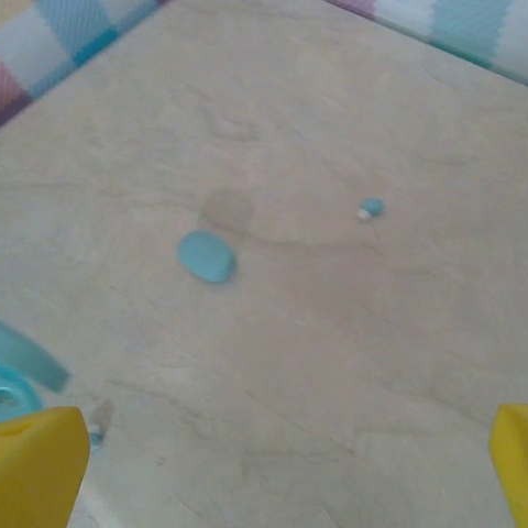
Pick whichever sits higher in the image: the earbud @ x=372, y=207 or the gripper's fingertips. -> the earbud @ x=372, y=207
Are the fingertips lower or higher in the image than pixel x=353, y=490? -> higher
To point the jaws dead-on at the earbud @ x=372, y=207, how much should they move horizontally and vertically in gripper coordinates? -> right 8.8 centimetres, down 6.5 centimetres
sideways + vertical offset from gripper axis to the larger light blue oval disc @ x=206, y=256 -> left 7.5 centimetres, down 10.5 centimetres
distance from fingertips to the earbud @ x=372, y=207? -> 36.1 centimetres
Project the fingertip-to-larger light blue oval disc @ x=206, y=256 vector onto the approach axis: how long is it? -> 31.2 centimetres
